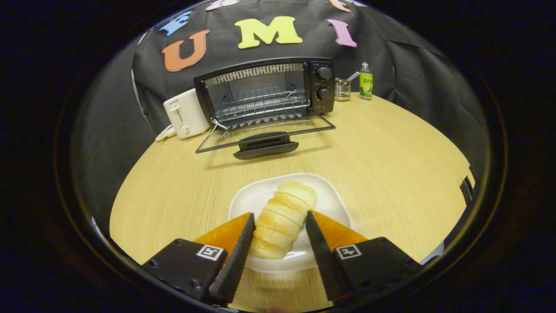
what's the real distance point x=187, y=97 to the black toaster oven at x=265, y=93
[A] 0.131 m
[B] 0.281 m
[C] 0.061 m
B

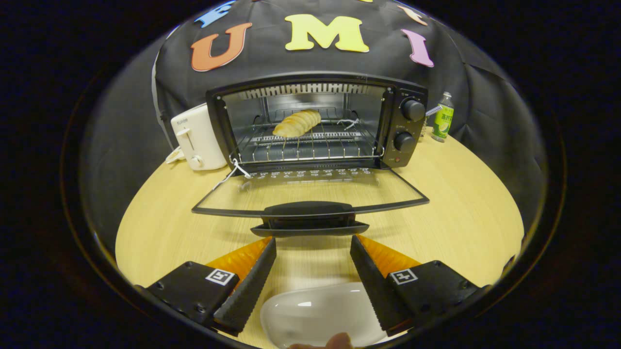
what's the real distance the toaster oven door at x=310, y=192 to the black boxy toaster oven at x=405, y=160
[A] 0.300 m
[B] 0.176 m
B

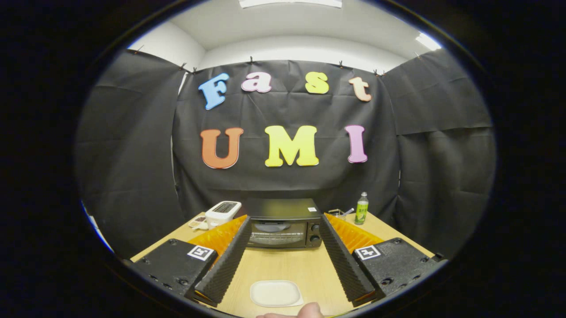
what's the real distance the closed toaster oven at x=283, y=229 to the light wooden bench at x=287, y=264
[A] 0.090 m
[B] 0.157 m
B

